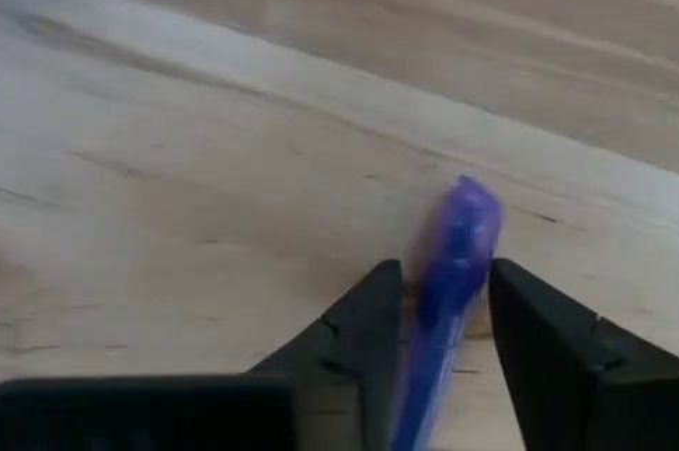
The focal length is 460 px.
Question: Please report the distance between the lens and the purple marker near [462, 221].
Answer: 4.0 inches

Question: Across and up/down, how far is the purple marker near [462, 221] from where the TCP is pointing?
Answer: 0.1 inches to the right, then 0.6 inches up

